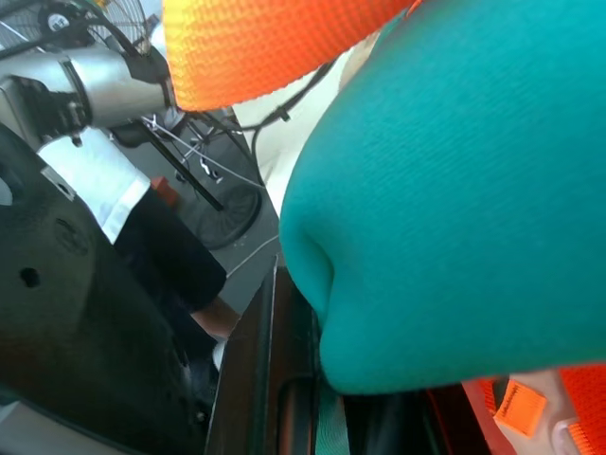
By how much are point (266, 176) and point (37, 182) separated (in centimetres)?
27.8

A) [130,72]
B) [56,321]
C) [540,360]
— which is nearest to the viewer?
[540,360]

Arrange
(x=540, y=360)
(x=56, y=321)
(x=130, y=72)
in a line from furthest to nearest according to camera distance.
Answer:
(x=130, y=72) → (x=56, y=321) → (x=540, y=360)

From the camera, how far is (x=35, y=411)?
0.153 m

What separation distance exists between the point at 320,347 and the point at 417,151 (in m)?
0.035

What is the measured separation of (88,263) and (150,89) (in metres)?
0.177

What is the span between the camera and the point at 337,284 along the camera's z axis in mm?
60

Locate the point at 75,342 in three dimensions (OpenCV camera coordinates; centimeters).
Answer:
(-10.9, 5.6, 18.0)

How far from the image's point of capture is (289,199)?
6.3cm

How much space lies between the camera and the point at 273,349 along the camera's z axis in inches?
2.40

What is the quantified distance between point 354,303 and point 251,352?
0.064 feet

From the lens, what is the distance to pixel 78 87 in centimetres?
28.5

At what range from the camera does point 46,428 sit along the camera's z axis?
15.7cm

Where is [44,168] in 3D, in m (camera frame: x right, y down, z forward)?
(-0.160, -0.037, 0.233)

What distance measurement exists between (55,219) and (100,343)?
7.4 centimetres

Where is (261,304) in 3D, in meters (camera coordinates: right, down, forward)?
(-0.007, 0.014, 0.069)

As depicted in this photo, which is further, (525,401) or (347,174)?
(525,401)

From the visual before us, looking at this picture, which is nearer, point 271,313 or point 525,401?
point 271,313

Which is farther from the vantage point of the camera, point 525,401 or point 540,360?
point 525,401

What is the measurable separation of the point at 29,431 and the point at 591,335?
0.193 metres

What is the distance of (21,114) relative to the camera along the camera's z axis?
256 millimetres

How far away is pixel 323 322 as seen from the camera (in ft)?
0.217

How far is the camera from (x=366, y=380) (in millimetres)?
57
